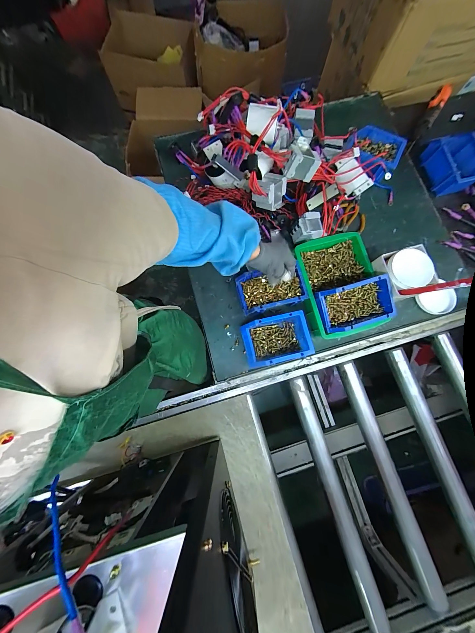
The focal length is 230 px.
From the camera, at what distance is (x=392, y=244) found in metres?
0.673

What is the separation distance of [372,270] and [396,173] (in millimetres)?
408

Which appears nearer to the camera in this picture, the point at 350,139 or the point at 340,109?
the point at 350,139

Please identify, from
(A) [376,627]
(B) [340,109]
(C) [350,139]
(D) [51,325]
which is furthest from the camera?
(B) [340,109]

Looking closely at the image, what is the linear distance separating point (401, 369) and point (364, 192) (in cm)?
53.4

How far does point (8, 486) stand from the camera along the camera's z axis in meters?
0.180

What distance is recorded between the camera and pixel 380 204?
697mm

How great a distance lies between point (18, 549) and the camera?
33.6 centimetres

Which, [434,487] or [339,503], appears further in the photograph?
[434,487]

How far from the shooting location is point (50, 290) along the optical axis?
0.151 metres

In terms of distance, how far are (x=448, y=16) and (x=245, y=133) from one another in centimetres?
76.1

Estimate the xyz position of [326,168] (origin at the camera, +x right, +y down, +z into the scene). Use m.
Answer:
(0.242, -0.401, 0.620)

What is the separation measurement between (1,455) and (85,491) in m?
0.445

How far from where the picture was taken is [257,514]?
0.534m

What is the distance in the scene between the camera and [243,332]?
22.29 inches

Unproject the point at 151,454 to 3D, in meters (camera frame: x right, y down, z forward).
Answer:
(-0.205, 0.330, 0.545)

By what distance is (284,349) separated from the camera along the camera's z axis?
58.0cm

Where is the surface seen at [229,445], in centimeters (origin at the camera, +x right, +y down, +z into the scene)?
(-2.0, 31.9, 56.3)

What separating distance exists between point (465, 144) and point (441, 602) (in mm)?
1188

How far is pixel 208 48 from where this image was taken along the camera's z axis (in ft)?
3.862

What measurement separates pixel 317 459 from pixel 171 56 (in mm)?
2244

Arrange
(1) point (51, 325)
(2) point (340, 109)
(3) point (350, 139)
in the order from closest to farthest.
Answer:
(1) point (51, 325) < (3) point (350, 139) < (2) point (340, 109)

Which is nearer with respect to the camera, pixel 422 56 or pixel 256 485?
pixel 256 485
